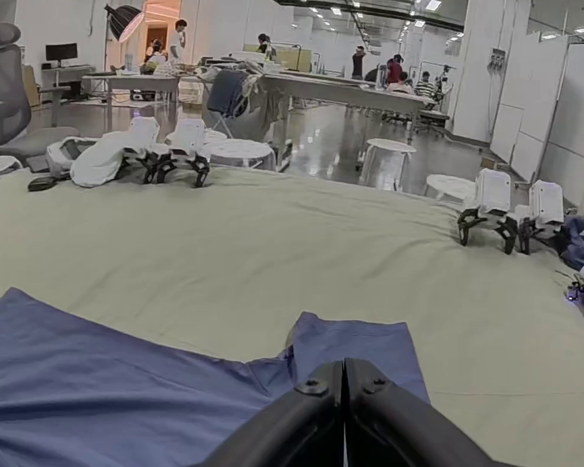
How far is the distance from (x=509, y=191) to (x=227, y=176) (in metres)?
0.810

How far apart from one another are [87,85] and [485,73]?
308.69 inches

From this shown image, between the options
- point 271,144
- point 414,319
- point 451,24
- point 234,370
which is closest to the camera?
point 234,370

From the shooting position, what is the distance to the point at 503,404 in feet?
1.089

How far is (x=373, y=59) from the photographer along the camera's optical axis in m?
6.442

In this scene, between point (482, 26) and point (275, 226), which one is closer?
point (275, 226)

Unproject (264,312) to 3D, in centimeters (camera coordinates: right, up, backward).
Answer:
(-4.1, -11.6, -48.8)

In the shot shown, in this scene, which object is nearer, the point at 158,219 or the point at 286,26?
the point at 158,219

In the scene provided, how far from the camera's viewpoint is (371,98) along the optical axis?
2.111 m

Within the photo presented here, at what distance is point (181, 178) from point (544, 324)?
0.988m

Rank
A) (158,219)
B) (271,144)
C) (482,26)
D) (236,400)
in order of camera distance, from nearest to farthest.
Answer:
(236,400), (158,219), (271,144), (482,26)

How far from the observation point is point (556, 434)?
0.903 feet

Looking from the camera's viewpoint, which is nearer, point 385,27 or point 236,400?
point 236,400

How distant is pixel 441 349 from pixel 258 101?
232.1cm

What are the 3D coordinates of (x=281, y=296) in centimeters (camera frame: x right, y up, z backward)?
(-1.8, -9.8, -52.6)

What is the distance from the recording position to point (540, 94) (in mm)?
2959

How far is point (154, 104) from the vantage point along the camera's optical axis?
5704 mm

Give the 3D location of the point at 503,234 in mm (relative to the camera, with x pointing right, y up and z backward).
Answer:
(542, -7, -754)

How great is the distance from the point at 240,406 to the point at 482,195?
0.717 metres

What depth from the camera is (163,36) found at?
6223 mm

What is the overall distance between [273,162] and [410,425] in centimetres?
153.1

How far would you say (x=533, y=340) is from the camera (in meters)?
0.430

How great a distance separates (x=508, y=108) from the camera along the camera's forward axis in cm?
406.4
